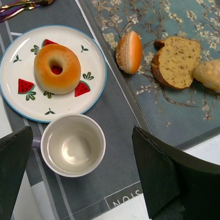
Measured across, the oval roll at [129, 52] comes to 48 mm.
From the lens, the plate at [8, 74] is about 358 mm away.
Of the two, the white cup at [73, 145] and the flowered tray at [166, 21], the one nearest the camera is the white cup.
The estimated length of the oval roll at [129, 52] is 78 mm.
